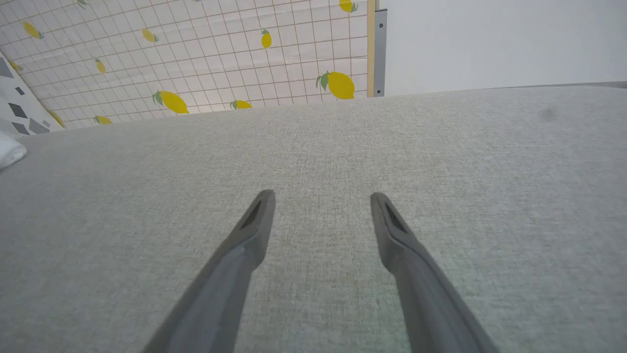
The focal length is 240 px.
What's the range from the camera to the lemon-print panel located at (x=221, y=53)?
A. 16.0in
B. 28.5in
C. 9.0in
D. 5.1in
B
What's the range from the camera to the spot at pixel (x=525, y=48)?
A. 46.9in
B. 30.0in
B
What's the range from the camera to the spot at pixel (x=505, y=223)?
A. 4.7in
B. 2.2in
A
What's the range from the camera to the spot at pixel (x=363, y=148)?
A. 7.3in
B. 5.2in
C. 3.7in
A
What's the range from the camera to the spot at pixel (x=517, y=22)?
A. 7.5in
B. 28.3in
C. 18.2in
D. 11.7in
B
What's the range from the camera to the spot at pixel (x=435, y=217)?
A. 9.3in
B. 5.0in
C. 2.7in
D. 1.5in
B
